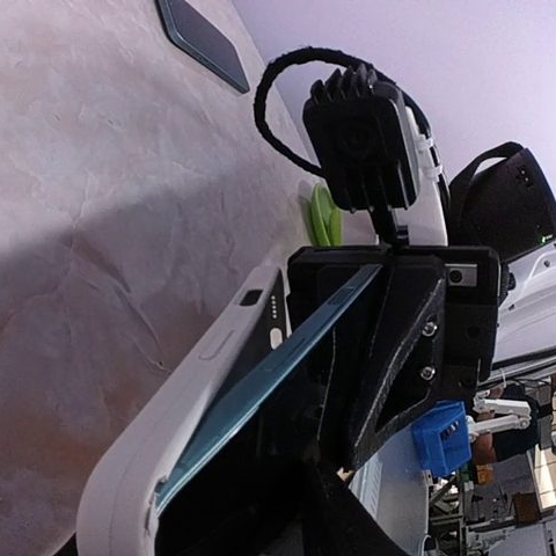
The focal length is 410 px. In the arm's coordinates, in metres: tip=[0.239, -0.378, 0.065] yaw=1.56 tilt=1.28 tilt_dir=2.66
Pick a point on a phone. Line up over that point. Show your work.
Phone: pixel (189, 29)
Spot straight below the gripper: (225, 481)
Gap right in the picture: about 0.015 m, ignoring height (the point only appears left of the landing spot because of the viewpoint)
Gap up in the picture: about 0.334 m
Picture right, in the arm's axes = (cos(yaw), sin(yaw)) = (cos(1.56), sin(1.56)) = (0.011, 1.000)
Picture up, in the arm's axes = (-sin(yaw), cos(yaw)) = (-1.000, 0.011)
Move = gap right * picture right + gap up * picture up = 0.015 * (0.011, 1.000) + 0.334 * (-1.000, 0.011) = (-0.334, 0.019) m
New position = tip + move = (0.239, -0.378) + (-0.334, 0.019) = (-0.095, -0.359) m
Length of the move = sqrt((-0.334)^2 + 0.019^2) = 0.335 m
Lined up before the move (within 0.02 m)? 0.335 >= 0.02, so no
